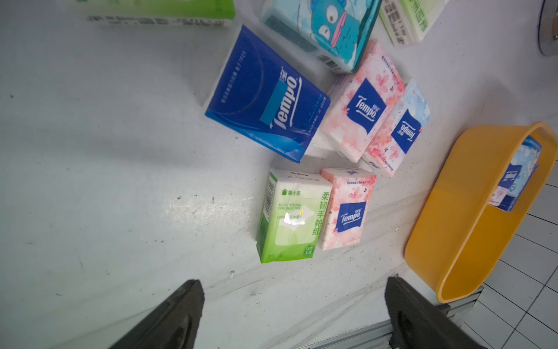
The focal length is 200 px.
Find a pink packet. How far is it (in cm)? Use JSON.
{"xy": [365, 93], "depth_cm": 14.7}
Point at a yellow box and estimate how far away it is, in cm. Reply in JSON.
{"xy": [462, 234], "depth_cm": 22.4}
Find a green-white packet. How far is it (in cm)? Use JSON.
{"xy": [297, 195], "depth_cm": 15.4}
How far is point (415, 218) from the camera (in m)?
0.294
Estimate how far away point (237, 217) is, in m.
0.174
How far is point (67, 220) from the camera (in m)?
0.124
